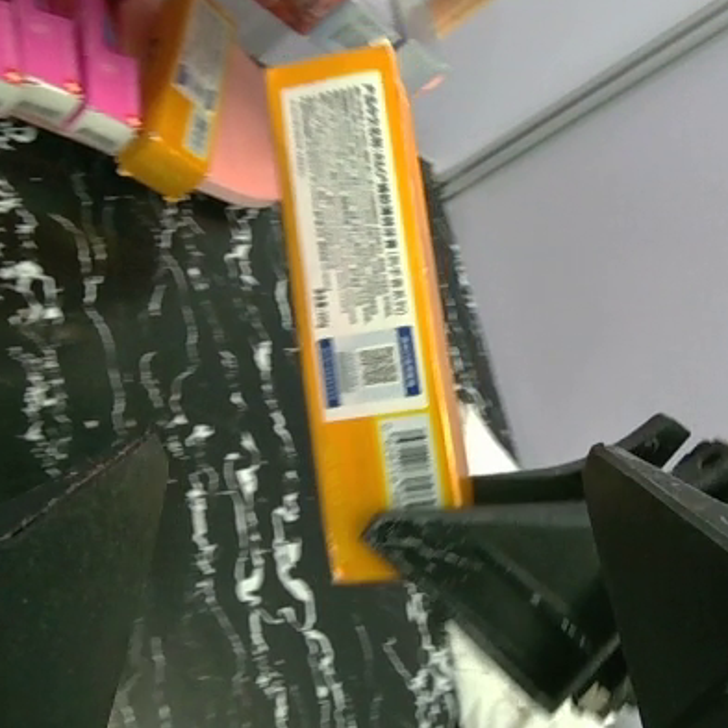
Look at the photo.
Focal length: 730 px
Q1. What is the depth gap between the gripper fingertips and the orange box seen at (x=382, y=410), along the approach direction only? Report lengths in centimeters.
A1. 6.7 centimeters.

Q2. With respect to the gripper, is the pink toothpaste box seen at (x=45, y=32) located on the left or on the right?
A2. Left.

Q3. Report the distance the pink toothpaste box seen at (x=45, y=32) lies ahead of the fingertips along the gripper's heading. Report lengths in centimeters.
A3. 36.4 centimeters.

